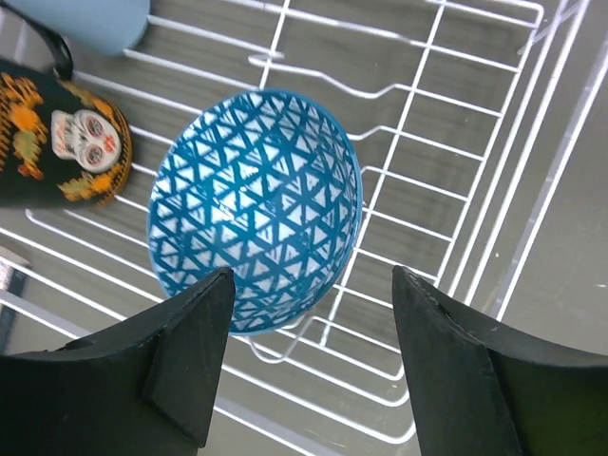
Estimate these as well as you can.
In which direction and by how much should the end effector translate sideways to align with the blue-patterned bowl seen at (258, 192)?
1: 3.1 cm right
2: 3.1 cm left
Answer: 2
In which direction and by how much should the end effector translate sideways to align with the dish rack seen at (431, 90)?
1: 8.8 cm left
2: 8.8 cm right
Answer: 2
depth of the blue-patterned bowl
1: 21.9 cm
2: 97.2 cm
3: 204.6 cm
4: 46.2 cm
Answer: 1
From the camera, how far is the dish rack?
1: 27.3 cm
2: 15.9 cm
Answer: 1
